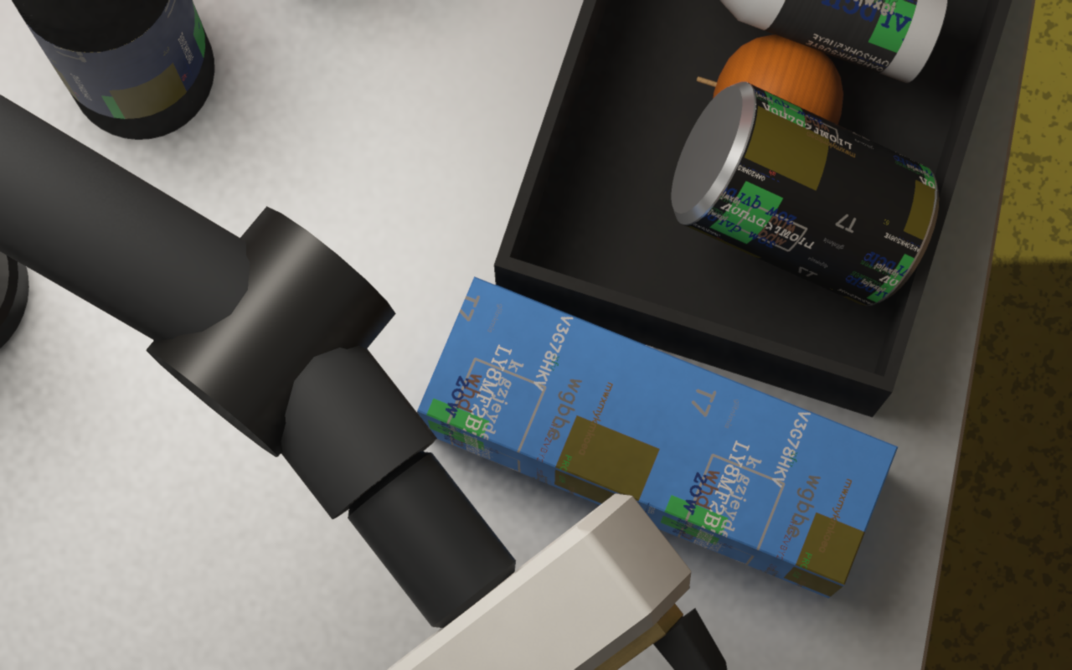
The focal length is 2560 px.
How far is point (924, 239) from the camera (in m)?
1.214
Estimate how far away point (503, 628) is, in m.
0.928
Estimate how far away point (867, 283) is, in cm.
122.2
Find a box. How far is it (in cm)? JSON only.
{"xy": [656, 437], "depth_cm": 122.2}
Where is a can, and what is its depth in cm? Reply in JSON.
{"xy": [805, 194], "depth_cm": 119.5}
